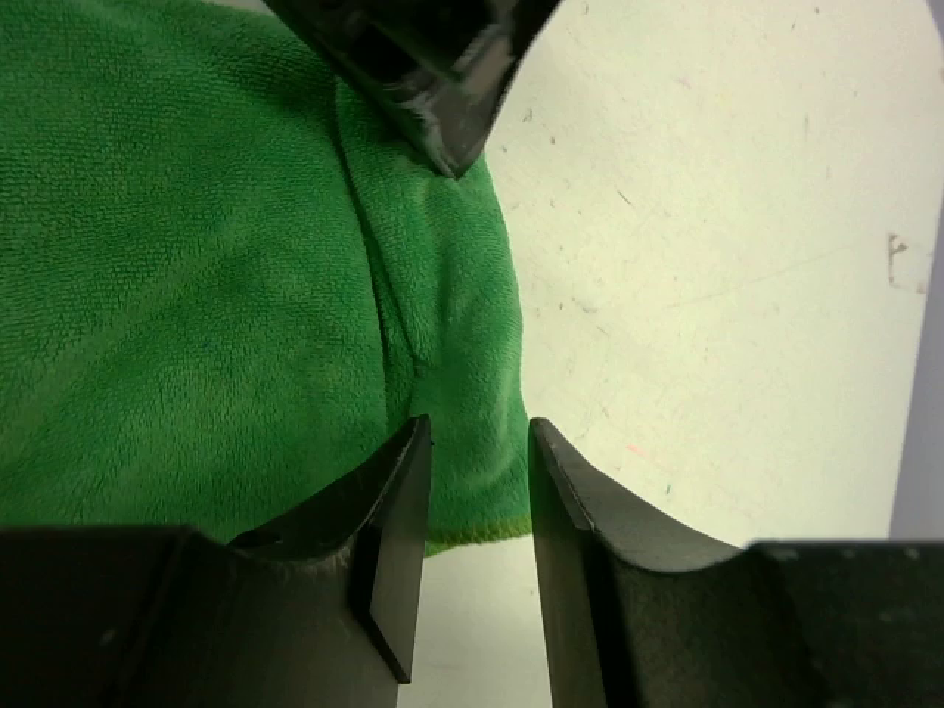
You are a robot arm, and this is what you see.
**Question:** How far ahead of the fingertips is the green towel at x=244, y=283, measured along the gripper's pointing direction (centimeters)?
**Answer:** Around 2.7 cm forward.

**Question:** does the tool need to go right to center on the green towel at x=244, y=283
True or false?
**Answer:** false

